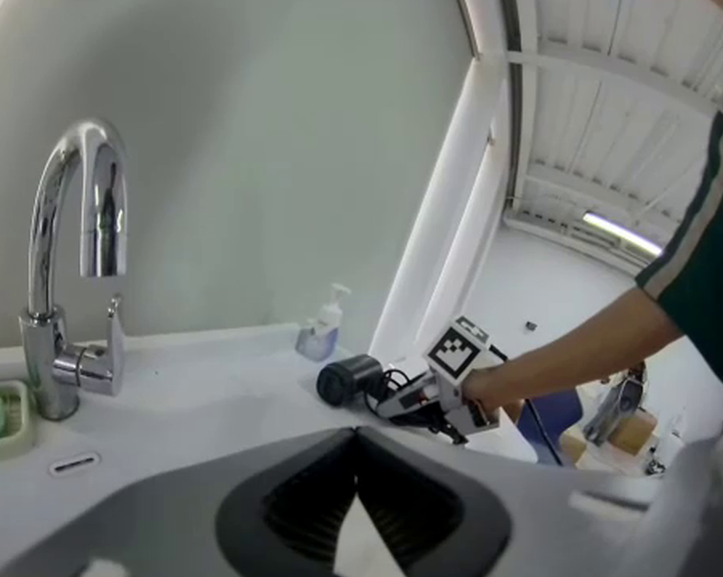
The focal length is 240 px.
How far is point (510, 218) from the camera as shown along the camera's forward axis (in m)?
3.595

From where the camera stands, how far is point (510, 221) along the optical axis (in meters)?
3.623

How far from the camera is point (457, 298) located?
7.102 feet

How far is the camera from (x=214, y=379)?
29.0cm

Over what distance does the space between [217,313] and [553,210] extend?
4382 millimetres

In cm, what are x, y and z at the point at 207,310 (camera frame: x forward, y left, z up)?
(45.9, 32.9, -4.1)

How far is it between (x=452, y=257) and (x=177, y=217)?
2.136m

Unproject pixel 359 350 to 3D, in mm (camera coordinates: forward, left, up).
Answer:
(1275, 7, -333)

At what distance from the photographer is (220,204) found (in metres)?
0.420

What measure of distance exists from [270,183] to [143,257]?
0.302m

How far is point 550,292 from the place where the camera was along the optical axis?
135.33 inches

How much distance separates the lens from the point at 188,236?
1.256 ft

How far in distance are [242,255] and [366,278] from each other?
0.618 meters

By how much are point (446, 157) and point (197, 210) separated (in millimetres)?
1307

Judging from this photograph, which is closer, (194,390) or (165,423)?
(165,423)

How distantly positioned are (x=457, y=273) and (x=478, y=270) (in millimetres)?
873

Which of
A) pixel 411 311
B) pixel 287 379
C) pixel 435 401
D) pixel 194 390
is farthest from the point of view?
pixel 411 311

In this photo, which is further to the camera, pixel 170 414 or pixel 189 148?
pixel 189 148

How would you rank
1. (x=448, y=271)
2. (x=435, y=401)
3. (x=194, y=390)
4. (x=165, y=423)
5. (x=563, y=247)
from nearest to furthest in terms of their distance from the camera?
(x=165, y=423)
(x=194, y=390)
(x=435, y=401)
(x=448, y=271)
(x=563, y=247)

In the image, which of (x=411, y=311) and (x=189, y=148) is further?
(x=411, y=311)

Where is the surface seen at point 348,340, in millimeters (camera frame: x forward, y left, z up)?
(1114, 59, -245)

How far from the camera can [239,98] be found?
1.204 feet

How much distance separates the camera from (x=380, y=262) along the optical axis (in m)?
1.113
